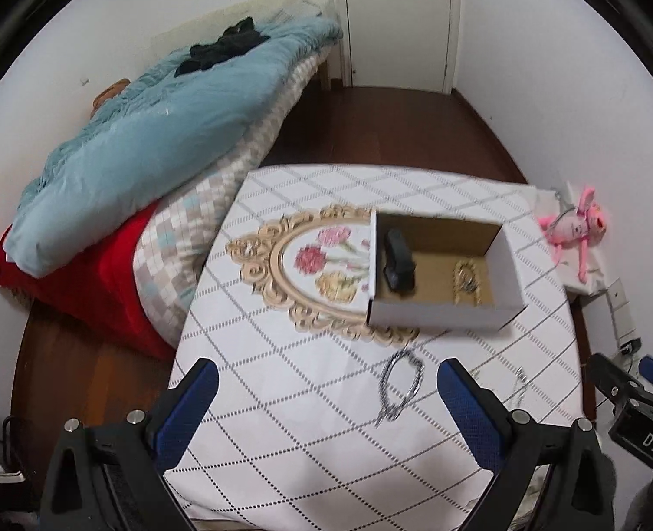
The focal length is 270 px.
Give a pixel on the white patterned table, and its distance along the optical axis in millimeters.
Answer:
[316,443], 234 millimeters

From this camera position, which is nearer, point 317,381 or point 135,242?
point 317,381

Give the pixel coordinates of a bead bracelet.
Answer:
[465,283]

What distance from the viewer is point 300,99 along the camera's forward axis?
1768mm

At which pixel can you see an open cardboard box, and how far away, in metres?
(444, 311), 0.252 metres

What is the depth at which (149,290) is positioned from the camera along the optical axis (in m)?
0.36

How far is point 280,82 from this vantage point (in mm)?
672

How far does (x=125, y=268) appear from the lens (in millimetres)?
344

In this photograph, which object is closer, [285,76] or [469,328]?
[469,328]

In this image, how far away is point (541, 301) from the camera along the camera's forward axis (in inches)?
11.64

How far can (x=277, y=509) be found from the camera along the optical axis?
19.0 cm

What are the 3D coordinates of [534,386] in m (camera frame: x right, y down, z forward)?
(0.264, 0.147, 0.233)

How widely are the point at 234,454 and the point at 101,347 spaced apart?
1.01m

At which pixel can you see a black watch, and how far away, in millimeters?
(398,261), 298 millimeters

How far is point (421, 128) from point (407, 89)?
0.80 m

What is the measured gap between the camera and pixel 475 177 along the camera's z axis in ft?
3.75

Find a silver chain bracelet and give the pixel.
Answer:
(400, 389)

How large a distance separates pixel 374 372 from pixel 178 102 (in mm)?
600

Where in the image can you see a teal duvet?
[151, 140]

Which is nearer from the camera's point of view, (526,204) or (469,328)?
(469,328)

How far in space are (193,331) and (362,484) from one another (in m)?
0.28

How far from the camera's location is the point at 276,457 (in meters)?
0.23

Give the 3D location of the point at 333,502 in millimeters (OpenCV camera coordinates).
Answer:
(7, 243, 194)
